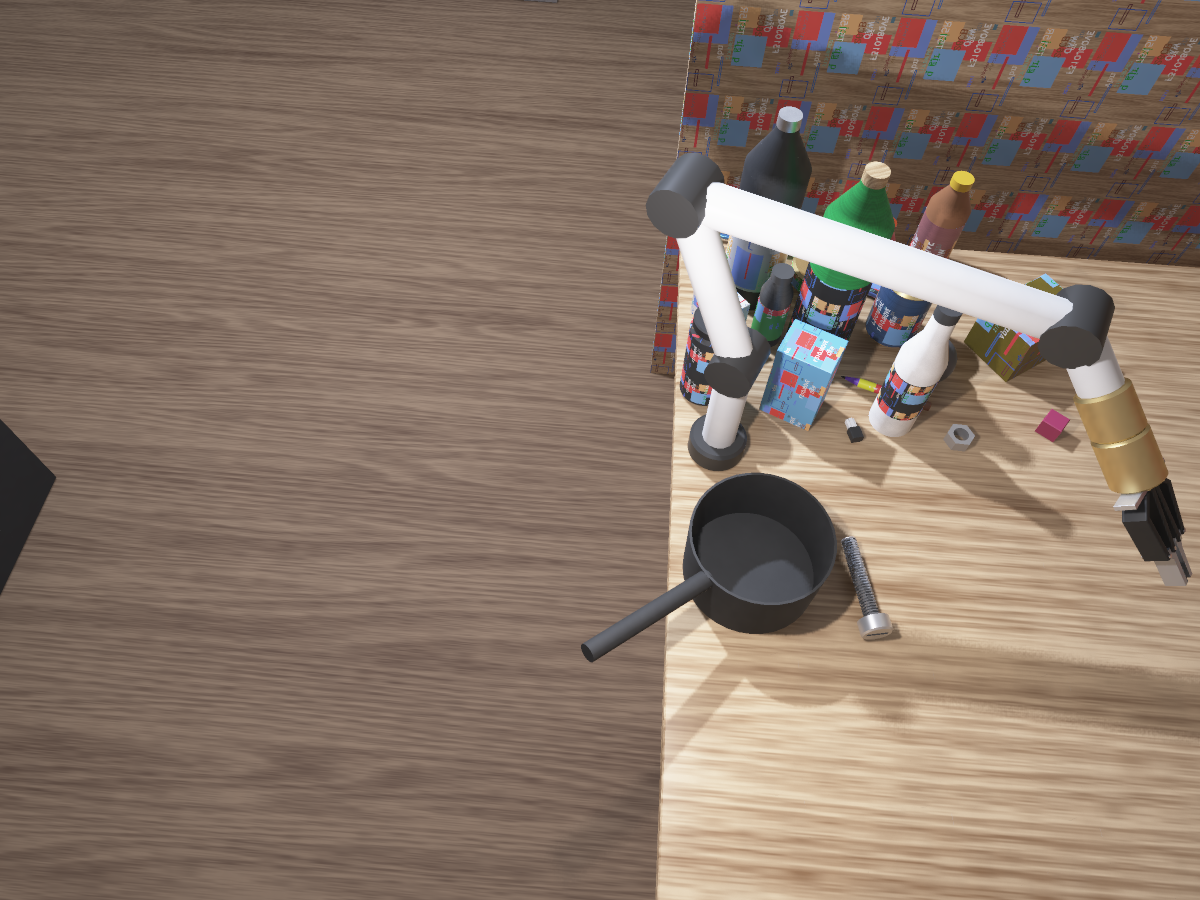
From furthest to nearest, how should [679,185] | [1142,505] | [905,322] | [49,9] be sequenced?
[49,9] > [905,322] > [1142,505] > [679,185]

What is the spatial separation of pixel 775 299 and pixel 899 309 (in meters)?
0.177

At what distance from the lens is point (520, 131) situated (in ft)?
8.278

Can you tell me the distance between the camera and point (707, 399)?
1203mm

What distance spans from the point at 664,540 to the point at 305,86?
5.889 ft

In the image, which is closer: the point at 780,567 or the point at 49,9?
the point at 780,567

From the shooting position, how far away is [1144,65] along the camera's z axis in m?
1.337

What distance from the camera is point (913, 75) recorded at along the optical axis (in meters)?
1.380

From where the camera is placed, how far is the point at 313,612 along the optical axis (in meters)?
1.725

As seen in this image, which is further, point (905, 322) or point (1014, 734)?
point (905, 322)

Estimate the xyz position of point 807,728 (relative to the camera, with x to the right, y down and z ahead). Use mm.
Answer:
(233, 313, 987)

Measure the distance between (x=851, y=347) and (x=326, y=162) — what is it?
5.669ft

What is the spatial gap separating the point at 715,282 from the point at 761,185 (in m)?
0.279

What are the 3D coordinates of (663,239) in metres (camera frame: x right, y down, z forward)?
(0.167, -0.553, 2.305)

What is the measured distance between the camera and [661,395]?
2033mm

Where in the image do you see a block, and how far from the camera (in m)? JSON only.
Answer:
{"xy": [1052, 425], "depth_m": 1.188}

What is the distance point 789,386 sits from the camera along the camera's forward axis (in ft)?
3.784

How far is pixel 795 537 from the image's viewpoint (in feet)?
3.648

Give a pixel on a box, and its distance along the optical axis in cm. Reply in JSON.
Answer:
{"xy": [802, 374], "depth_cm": 112.3}
